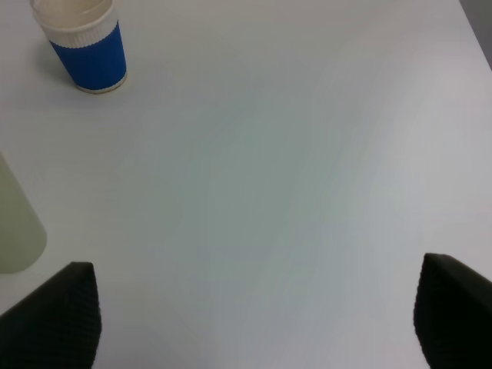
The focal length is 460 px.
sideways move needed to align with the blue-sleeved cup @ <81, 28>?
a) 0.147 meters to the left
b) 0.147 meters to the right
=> a) 0.147 meters to the left
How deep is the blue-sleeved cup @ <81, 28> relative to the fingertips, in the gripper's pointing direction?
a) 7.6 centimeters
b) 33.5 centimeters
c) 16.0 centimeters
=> b) 33.5 centimeters
